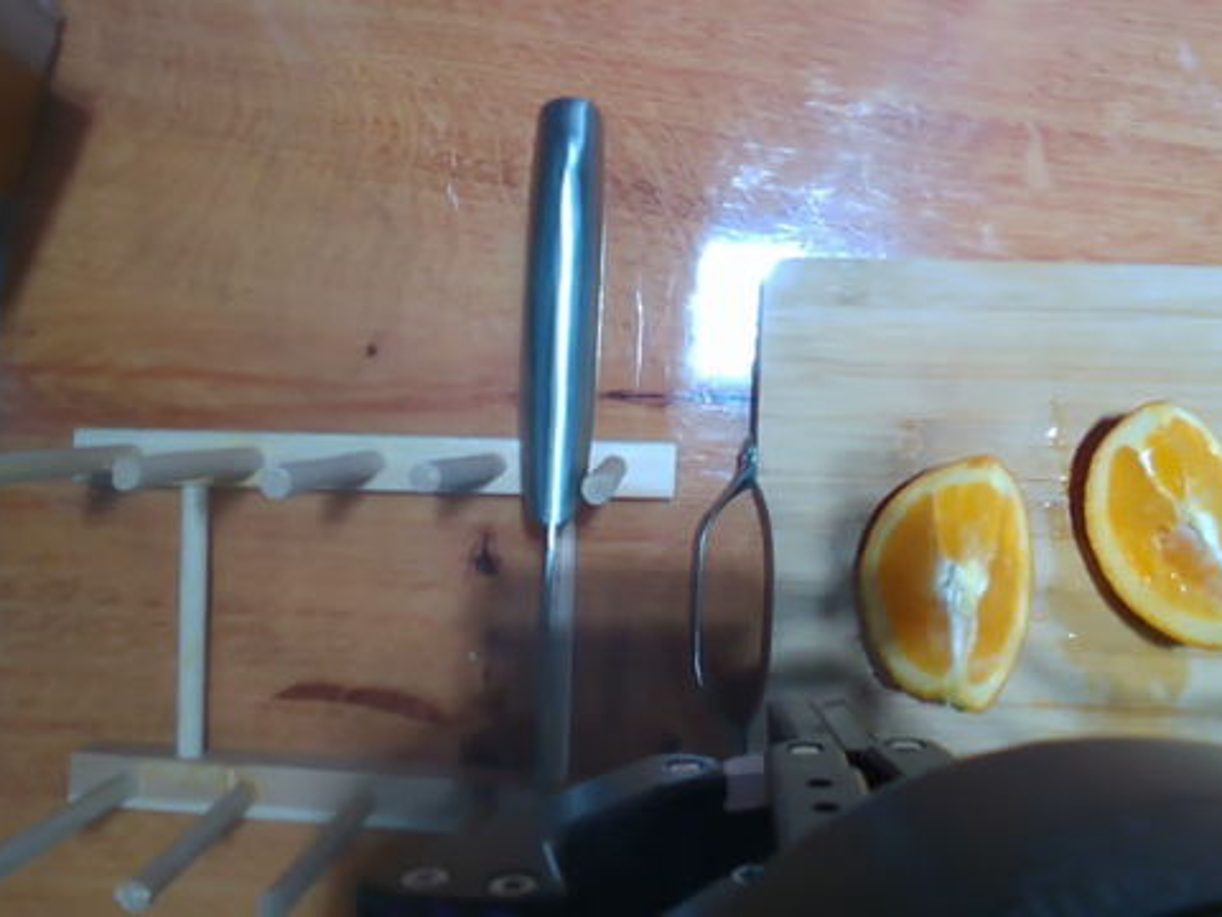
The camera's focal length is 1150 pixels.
Prompt: To reach the cutting board located at 938,360 from the image centre, should the gripper move towards or away from the image's right edge?
Response: towards

Prompt: The orange located at 943,564 would fall on which page of a book spread, left or right, if the image is printed mirrored?
Response: left

